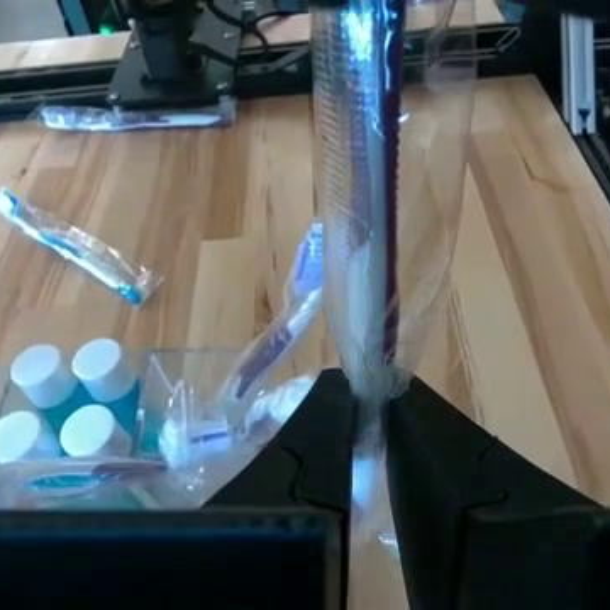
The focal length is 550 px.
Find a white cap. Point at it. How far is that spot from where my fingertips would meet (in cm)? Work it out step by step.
Where the fingertips would meet: pixel (362, 405), depth ≈ 11.0 cm
White cap: pixel (43, 378), depth ≈ 24.2 cm
Forward = object depth - fingertip depth = 24.2 - 11.0 = 13.2 cm
Right of the fingertips ≈ -12.9 cm
Down from the fingertips ≈ 1.2 cm
Straight-line distance = √(forward² + right² + down²) = √(13.2² + (-12.9)² + 1.2²) = 18.5 cm
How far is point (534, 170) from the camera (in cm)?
46.0
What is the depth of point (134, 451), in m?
0.238
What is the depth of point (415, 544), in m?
0.074
